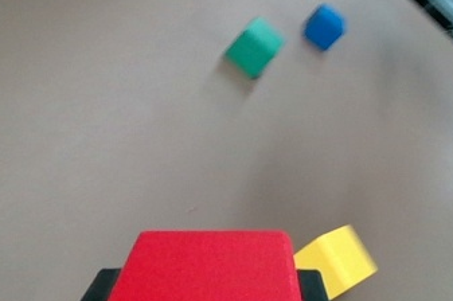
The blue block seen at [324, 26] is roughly 0.063 m across.
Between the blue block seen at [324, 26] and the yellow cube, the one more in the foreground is the yellow cube.
